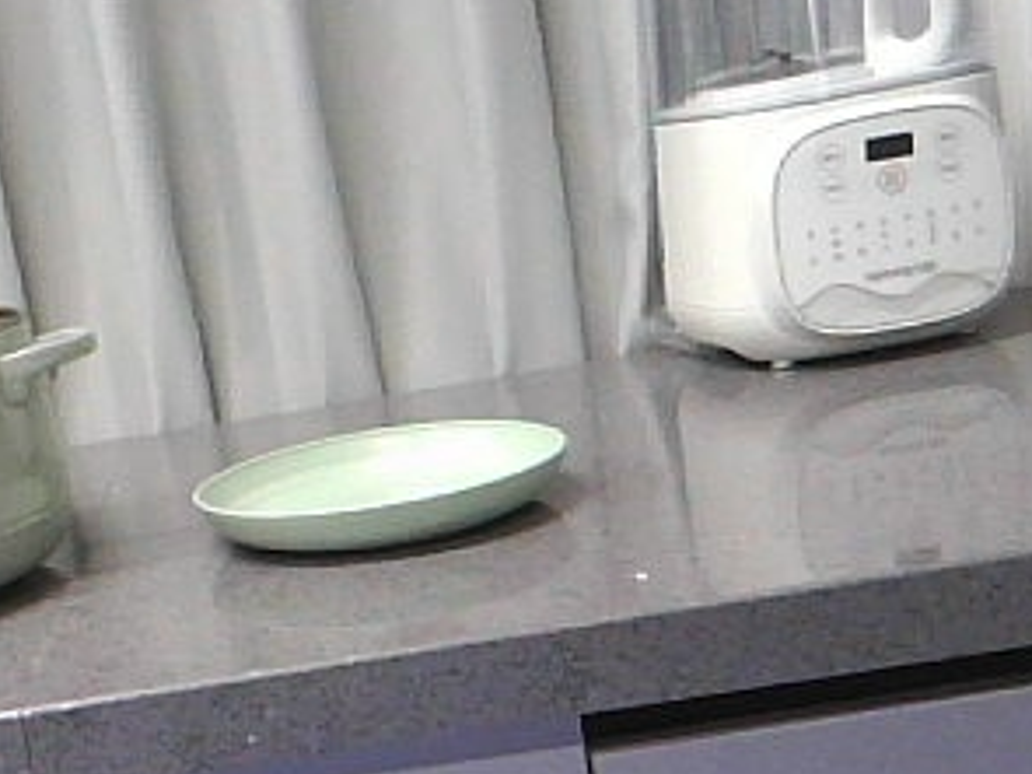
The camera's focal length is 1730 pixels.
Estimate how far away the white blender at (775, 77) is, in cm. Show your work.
True size ~ 21.7 cm
Edge pixels: (655, 88), (986, 60)
Size in pixels = sqrt((986 - 655)**2 + (88 - 60)**2) = 332 px
Distance = focal length * true size / size in pixels = 1730 * 21.7 / 332 = 113.1 cm
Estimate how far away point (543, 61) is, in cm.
126.6
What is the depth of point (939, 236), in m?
1.081
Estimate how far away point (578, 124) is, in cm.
127.6
